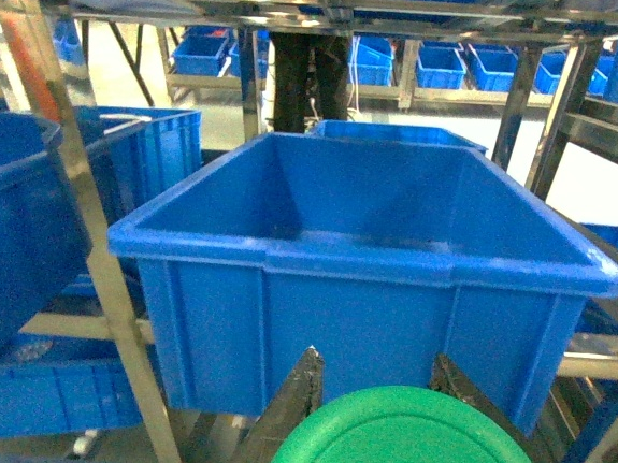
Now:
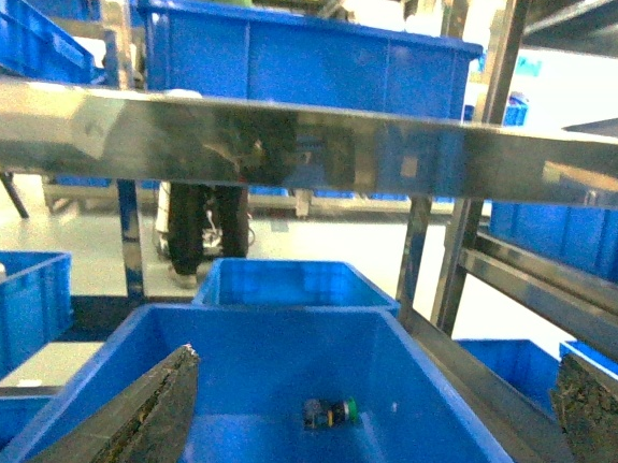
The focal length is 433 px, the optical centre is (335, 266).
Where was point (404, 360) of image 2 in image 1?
[484, 178]
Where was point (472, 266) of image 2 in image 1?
[576, 132]
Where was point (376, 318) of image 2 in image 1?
[464, 153]
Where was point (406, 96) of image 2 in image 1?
out of view
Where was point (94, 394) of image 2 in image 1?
[235, 173]
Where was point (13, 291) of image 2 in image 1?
[163, 131]
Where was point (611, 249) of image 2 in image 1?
out of view
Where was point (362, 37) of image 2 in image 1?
out of view
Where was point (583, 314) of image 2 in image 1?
out of view
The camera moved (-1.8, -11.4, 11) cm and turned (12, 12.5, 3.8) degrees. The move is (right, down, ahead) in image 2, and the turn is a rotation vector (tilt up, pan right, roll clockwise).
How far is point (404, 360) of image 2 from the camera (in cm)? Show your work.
In image 1: (484, 178)
Lens distortion: small
With the camera's turn undone = (484, 178) rotated by (-12, -12.5, -3.8) degrees = (379, 266)
Parallax in y = 266 - 360 = -94 px
Pixels from centre = 266 - 266 = 0 px
Depth = (focal length * move down - pixels from centre * move ahead) / parallax = (433 * (-11.4) - 0 * 11) / (-94) = (-4936.2 - 0) / (-94) = -4936.2 / (-94) = 52.5 cm
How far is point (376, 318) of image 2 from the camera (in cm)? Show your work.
In image 1: (464, 153)
Lens distortion: small
With the camera's turn undone = (464, 153) rotated by (-12, -12.5, -3.8) degrees = (359, 244)
Parallax in y = 244 - 318 = -74 px
Pixels from centre = 244 - 266 = -22 px
Depth = (focal length * move down - pixels from centre * move ahead) / parallax = (433 * (-11.4) - (-22) * 11) / (-74) = (-4936.2 - (-242)) / (-74) = -4694.2 / (-74) = 63.4 cm
